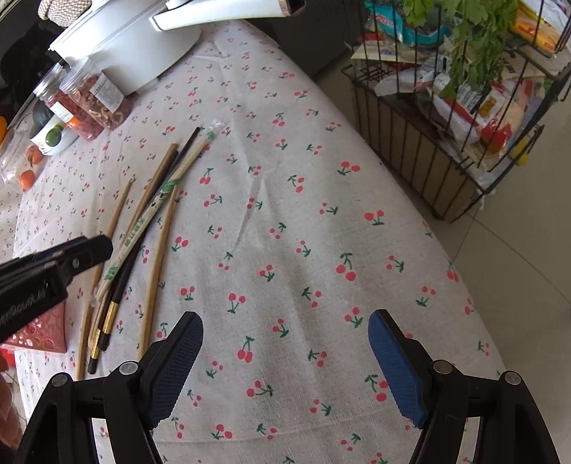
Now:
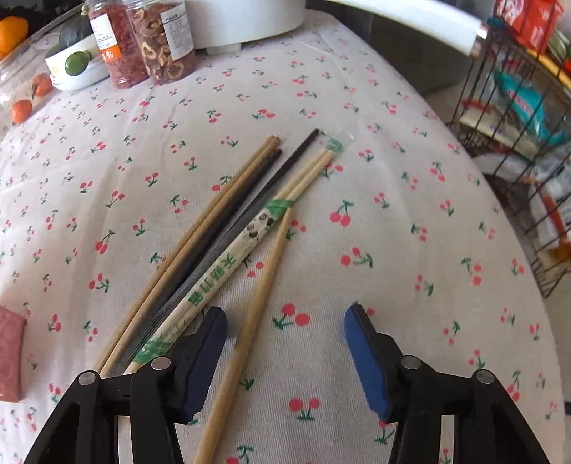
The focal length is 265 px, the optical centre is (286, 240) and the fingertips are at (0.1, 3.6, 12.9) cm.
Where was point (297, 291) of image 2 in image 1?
[181, 228]
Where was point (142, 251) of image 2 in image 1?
[115, 235]
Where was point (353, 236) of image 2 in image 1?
[211, 188]
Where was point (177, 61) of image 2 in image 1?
[116, 112]
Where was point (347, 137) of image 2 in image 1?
[216, 124]
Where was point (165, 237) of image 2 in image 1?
[125, 223]
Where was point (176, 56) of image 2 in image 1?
[113, 110]
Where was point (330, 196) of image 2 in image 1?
[201, 168]
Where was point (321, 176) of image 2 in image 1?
[197, 158]
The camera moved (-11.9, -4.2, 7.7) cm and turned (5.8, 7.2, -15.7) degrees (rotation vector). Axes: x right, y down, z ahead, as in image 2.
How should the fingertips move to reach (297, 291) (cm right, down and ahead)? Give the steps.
In image 1: (181, 228)
Lens distortion: small
Without the rotation = (181, 228) rotated by (-5.8, -7.2, 15.7) degrees = (145, 220)
Disparity in x = 145 - 297 = -152 px
Pixels from centre = 145 - 286 = -141 px
Depth = (focal length * move right - pixels from centre * move ahead) / disparity = (265 * (-11.9) - (-141) * 7.7) / (-152) = (-3153.5 - (-1085.7)) / (-152) = -2067.8 / (-152) = 13.6 cm
Right of the camera = (x - centre x) * depth / focal length = (297 - 286) * 13.6 / 265 = 0.6 cm
Down from the camera = (y - centre y) * depth / focal length = (291 - 240) * 13.6 / 265 = 2.6 cm
Offset = (right, down, depth) - fingertips = (0.6, 2.6, 13.6) - (0.1, 3.6, 12.9) = (0.5, -1.0, 0.7) cm
Between the fingers? maybe
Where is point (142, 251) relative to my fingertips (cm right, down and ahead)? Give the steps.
In image 1: (115, 235)
Lens distortion: too large to triangulate
Estimated depth ~ 13.9 cm
Right of the camera ~ -8.5 cm
Down from the camera ~ 0.6 cm
Offset = (right, down, depth) - fingertips = (-8.5, 0.6, 13.9) - (0.1, 3.6, 12.9) = (-8.6, -3.0, 1.0) cm
Between the fingers? no
